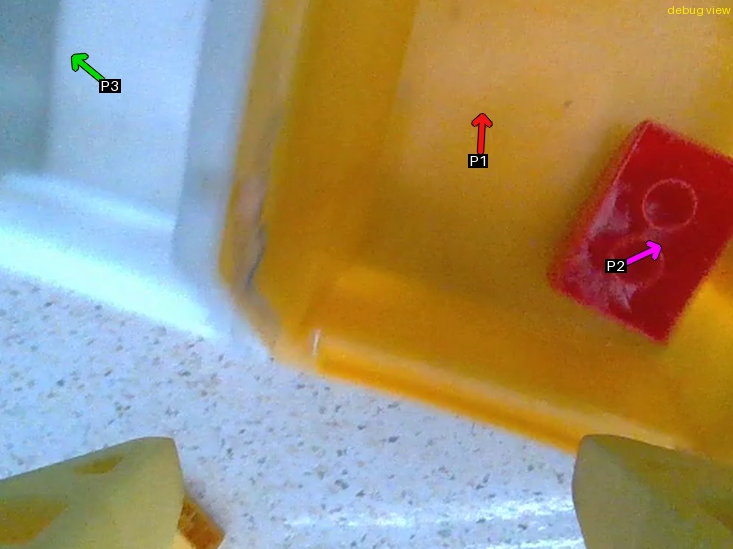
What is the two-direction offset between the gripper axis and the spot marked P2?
2.6 in right, then 0.6 in up

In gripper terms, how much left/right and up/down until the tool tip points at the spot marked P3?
4.0 in left, then 1.8 in up

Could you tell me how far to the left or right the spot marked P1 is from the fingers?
1.3 in right

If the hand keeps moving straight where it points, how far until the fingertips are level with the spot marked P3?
5.3 in

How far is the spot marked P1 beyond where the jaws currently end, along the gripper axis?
4.0 in

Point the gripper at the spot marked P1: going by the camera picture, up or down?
up

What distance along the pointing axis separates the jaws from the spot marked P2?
2.1 in

